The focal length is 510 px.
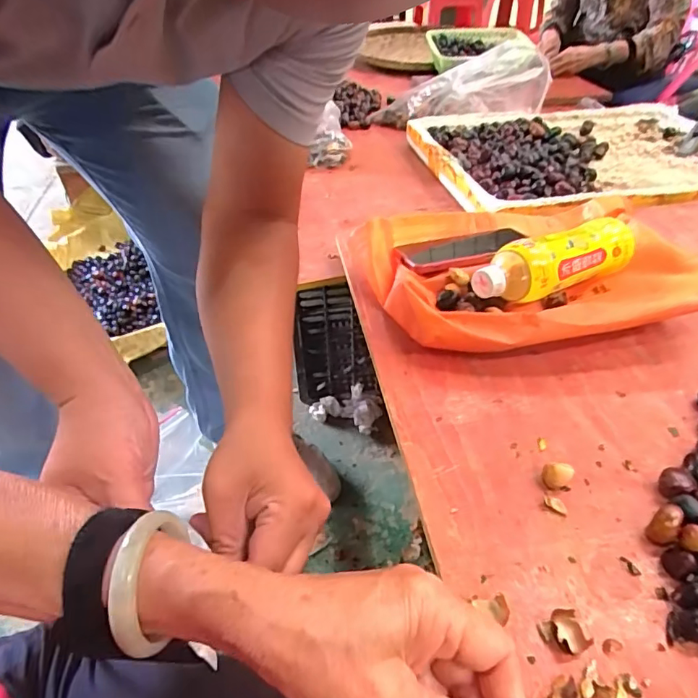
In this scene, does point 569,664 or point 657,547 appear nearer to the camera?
point 569,664

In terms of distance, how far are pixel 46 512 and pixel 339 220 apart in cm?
63.3

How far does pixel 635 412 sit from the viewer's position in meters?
0.454

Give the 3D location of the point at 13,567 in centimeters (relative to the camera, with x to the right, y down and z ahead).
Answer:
(-16.1, 10.5, 24.2)

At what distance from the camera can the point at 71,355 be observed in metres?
0.335

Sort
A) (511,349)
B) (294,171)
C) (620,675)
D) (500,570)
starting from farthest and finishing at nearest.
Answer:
(511,349)
(294,171)
(500,570)
(620,675)

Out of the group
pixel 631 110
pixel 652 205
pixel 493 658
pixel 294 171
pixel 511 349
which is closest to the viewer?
pixel 493 658

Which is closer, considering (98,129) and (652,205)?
(98,129)

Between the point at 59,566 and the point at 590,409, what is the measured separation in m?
0.419

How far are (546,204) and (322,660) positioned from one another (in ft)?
2.280

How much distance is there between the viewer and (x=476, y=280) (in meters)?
0.512

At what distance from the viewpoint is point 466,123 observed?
1026 mm

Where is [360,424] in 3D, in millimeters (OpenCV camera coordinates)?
(21, 139, 944)

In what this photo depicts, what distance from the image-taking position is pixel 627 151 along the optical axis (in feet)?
3.075

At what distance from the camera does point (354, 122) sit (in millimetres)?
1123

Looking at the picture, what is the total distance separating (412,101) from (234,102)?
78.9 centimetres

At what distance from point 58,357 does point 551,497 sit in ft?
1.195

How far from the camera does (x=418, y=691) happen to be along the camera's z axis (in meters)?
0.208

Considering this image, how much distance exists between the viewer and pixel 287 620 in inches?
8.21

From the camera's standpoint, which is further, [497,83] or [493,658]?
[497,83]

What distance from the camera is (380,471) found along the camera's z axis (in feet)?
2.906

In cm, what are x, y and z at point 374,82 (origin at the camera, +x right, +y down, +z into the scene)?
(6.5, -69.4, 132.6)

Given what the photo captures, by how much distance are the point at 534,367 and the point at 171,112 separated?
442mm
